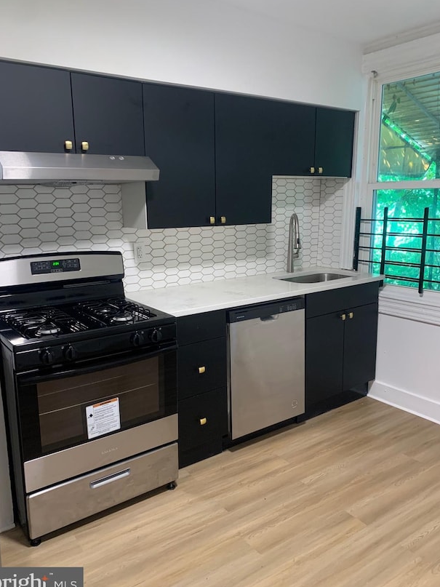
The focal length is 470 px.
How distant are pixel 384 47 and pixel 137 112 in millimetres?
1932

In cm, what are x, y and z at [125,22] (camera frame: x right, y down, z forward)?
(-47, -133, 232)

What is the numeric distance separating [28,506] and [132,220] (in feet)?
4.98

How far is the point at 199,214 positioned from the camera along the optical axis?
2.75m

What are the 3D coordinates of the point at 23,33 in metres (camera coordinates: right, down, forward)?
(-0.85, -1.13, 2.05)

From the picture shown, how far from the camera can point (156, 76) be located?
245 centimetres

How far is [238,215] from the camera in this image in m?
2.93

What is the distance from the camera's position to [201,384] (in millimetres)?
2599

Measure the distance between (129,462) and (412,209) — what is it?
98.2 inches

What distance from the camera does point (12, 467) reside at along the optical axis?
85.2 inches

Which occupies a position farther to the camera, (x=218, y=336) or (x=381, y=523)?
(x=218, y=336)

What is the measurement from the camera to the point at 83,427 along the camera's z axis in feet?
6.92

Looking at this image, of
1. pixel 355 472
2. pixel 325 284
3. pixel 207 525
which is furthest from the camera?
pixel 325 284

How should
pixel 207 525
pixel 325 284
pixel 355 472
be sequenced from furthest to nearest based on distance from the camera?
pixel 325 284 > pixel 355 472 > pixel 207 525

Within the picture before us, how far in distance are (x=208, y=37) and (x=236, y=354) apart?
5.80 ft

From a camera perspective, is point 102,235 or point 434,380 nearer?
point 102,235

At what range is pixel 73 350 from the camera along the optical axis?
2.01 meters

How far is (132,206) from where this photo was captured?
105 inches

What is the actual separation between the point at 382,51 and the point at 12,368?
3103 millimetres

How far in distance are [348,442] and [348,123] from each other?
222 centimetres

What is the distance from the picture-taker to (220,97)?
273 cm

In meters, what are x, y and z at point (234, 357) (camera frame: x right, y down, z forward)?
(0.08, 0.36, 2.69)

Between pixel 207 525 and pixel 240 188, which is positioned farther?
pixel 240 188
